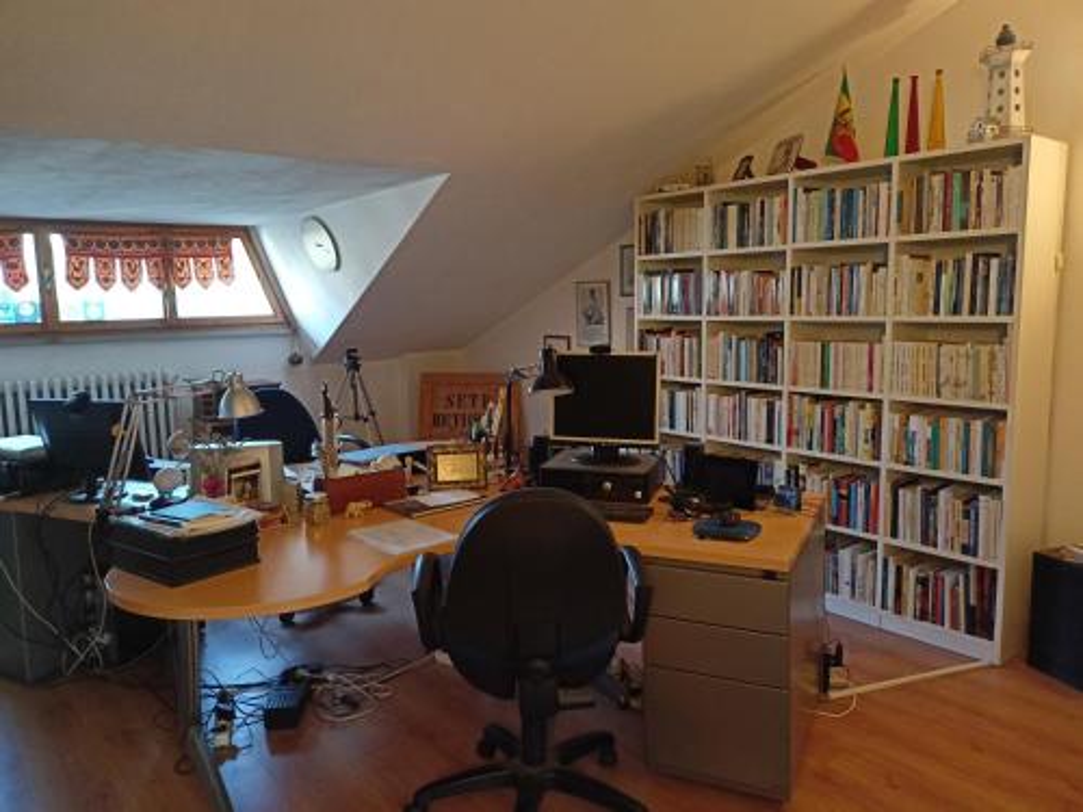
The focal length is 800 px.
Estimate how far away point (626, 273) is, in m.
4.820
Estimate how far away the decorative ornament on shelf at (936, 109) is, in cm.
329.7
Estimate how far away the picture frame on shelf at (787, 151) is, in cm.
381.6
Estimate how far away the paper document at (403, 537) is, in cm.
239.3
